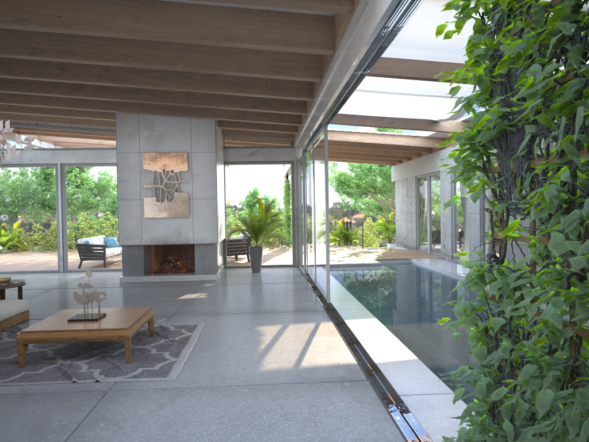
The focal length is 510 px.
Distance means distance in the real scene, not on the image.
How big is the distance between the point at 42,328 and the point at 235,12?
12.2 ft

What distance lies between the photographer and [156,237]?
10626 mm

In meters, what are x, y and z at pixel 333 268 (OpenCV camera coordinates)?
(1.00, 1.21, 12.96)

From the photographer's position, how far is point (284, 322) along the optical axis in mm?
6569

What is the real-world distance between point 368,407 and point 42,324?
11.0 ft

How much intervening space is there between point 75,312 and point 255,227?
6477 mm

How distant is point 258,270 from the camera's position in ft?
38.9

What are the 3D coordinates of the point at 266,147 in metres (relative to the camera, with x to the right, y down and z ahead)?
(-0.70, -1.84, 12.83)

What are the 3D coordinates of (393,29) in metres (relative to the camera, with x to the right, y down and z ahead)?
(0.71, -1.38, 3.67)

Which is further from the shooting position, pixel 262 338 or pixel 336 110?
pixel 336 110

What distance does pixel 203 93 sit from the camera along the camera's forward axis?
8.86 meters

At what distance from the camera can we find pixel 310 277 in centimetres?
1052

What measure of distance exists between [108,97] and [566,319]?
787 centimetres

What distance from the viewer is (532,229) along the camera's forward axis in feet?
4.98

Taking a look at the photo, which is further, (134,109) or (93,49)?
(134,109)

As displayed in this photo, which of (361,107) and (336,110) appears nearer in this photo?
(336,110)

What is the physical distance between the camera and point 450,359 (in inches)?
199

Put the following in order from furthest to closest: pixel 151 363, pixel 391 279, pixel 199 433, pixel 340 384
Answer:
pixel 391 279, pixel 151 363, pixel 340 384, pixel 199 433

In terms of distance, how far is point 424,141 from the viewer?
1441 cm

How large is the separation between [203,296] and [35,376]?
4209mm

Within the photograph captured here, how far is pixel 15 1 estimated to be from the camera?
17.2 feet

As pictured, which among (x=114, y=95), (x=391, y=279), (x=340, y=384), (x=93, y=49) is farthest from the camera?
(x=391, y=279)

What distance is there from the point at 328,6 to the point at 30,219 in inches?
426
